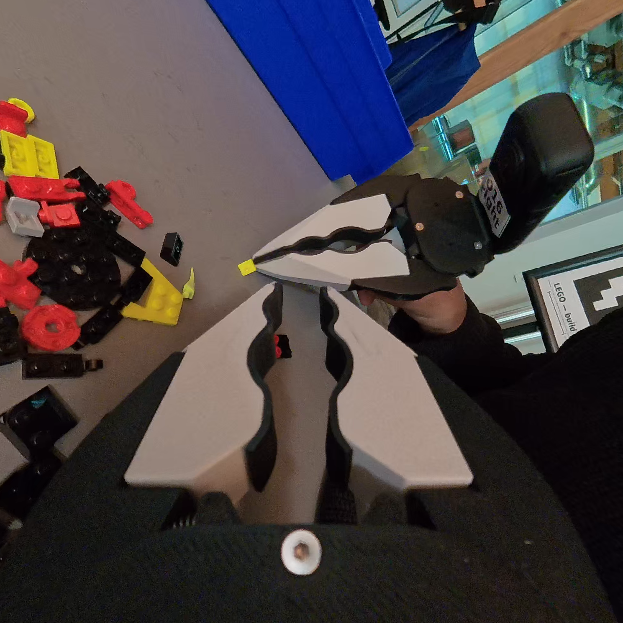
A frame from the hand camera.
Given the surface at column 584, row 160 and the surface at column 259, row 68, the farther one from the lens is the surface at column 259, row 68.
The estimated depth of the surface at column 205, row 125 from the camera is 9 inches.
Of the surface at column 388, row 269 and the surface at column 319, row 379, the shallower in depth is the surface at column 388, row 269.
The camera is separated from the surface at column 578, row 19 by 80 inches.
